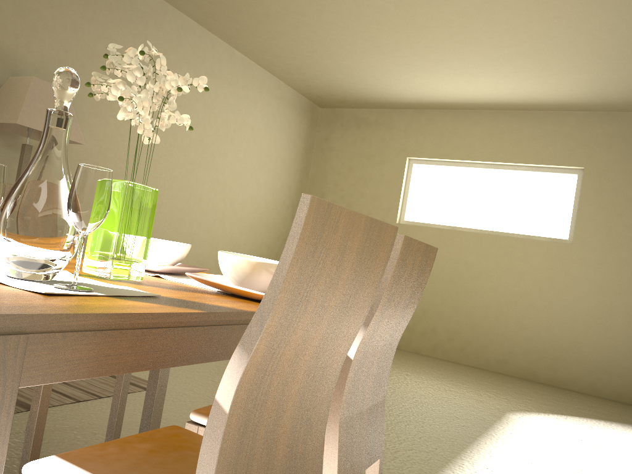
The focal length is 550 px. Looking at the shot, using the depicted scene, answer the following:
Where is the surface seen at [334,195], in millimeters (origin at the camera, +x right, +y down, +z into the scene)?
(252, -550, 7330)

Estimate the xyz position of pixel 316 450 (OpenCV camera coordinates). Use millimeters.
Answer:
(2, 428, 1095)

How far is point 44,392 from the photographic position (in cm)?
183

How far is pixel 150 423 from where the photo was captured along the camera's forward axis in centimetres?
229

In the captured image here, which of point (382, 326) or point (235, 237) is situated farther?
point (235, 237)

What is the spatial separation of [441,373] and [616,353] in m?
1.82

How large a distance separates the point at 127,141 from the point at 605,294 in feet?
16.3

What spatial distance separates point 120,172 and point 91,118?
0.53 meters

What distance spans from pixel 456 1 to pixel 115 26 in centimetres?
274

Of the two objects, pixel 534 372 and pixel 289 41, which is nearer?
pixel 289 41

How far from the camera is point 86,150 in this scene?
4433mm

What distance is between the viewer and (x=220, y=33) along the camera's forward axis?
5495 mm

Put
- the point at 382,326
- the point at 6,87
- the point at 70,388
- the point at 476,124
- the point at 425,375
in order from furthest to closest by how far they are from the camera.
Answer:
the point at 476,124 → the point at 425,375 → the point at 6,87 → the point at 70,388 → the point at 382,326

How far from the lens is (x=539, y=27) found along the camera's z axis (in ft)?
14.0

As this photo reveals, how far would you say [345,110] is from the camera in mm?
7404

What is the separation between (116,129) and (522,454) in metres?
3.92

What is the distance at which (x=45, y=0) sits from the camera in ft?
13.1

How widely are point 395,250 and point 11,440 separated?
73.2 inches

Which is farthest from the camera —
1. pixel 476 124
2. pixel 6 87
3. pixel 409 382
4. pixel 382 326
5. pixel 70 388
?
pixel 476 124

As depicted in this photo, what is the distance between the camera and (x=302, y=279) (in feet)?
2.74

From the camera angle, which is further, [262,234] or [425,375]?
[262,234]

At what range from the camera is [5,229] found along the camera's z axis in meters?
1.01

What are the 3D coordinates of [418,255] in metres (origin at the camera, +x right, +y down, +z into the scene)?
(0.27, 0.05, 1.44)
